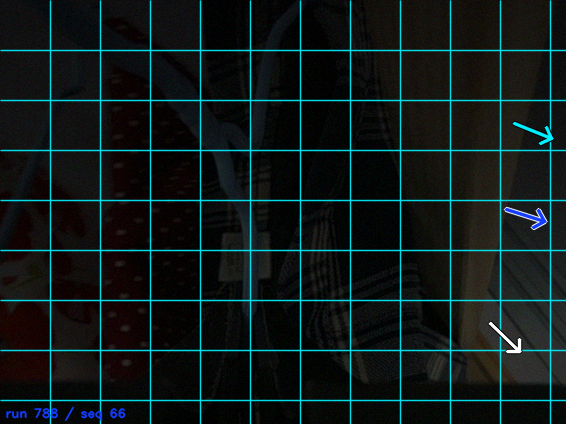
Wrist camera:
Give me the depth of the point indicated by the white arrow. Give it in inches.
20.7 inches
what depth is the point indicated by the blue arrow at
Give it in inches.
21.8 inches
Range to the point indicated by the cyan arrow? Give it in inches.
17.9 inches
